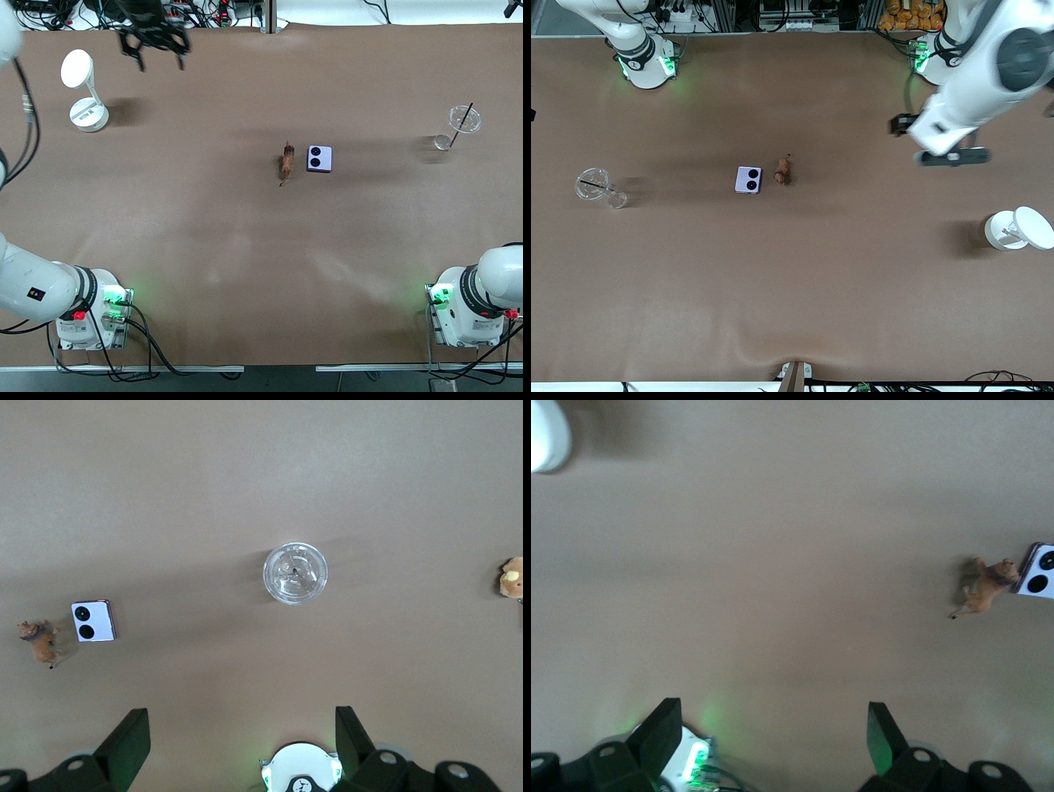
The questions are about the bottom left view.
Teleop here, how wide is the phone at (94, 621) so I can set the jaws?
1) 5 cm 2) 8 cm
2)

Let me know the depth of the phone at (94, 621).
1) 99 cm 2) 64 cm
2)

